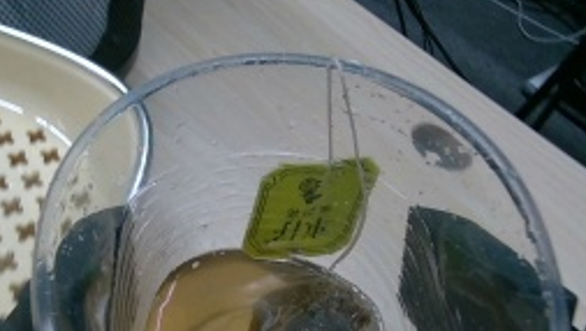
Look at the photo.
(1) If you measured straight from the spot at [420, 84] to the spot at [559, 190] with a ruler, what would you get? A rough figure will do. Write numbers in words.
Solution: Thirteen centimetres.
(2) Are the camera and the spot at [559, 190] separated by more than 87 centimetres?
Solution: No.
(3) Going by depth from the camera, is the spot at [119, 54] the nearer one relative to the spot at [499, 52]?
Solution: Yes.
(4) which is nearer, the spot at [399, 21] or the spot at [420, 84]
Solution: The spot at [420, 84].
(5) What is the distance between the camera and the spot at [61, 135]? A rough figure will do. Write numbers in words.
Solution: Eighteen centimetres.
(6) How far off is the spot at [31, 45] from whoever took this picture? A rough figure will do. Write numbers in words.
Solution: Seventeen centimetres.
